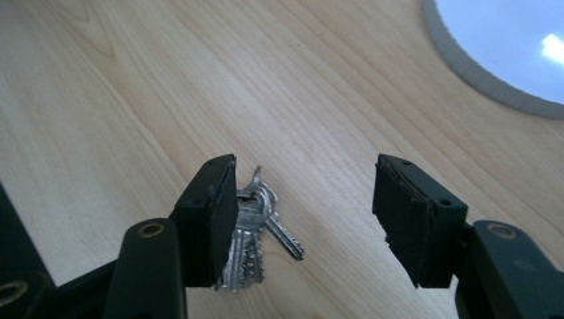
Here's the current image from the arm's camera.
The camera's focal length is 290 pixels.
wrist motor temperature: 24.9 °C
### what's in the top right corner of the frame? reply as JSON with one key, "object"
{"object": "round white disc with a grey rim"}

### Depth to the keys @ (257,233), please. I need it in cm. Reply in plain English.
Somewhere near 16.1 cm.

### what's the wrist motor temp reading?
The wrist motor temperature reads 24.9 °C.

### From the camera, how far is point (299,169), in cm? Reply in plain English.
17.5 cm from the camera.

### If I'm looking through this camera, how far away is point (366,302), in cm? Reply in plain English.
It's about 15.4 cm away.

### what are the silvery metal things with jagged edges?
a bunch of keys

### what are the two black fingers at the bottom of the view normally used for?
They're used for gripping and picking up objects.

